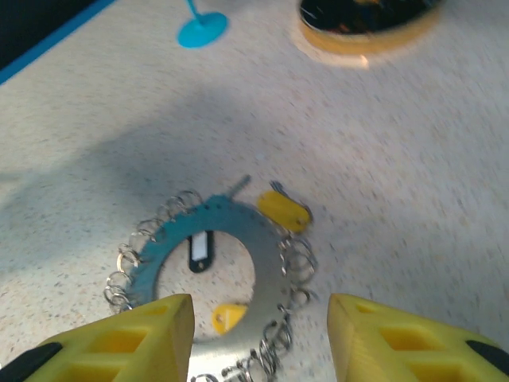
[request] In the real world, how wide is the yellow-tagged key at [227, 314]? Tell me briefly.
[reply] About 24 mm, judging by the image.
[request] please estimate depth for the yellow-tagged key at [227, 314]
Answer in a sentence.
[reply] It's 228 mm away.
